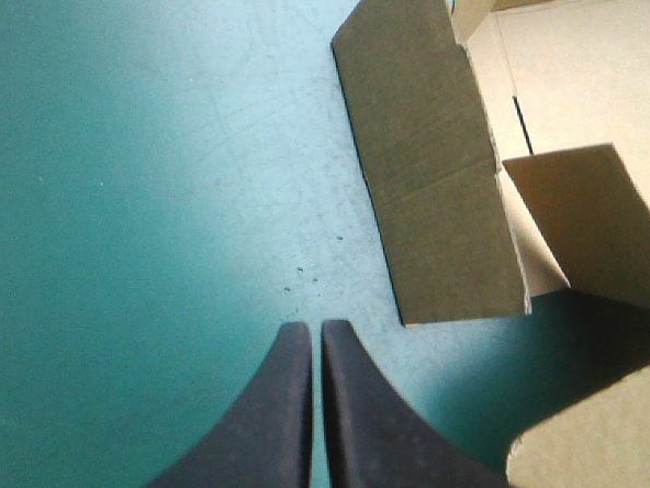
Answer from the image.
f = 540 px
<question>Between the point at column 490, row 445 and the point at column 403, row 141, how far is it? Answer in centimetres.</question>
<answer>My estimate is 17.8 cm.</answer>
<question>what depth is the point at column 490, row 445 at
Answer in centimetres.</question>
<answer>31.6 cm, roughly.</answer>
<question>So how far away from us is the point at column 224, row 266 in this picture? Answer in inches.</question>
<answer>Depth: 12.0 in.</answer>
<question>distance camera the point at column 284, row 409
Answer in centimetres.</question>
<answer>8.2 cm.</answer>
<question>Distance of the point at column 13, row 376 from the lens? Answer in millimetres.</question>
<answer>286 mm.</answer>
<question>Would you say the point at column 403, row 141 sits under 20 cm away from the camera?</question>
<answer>no</answer>
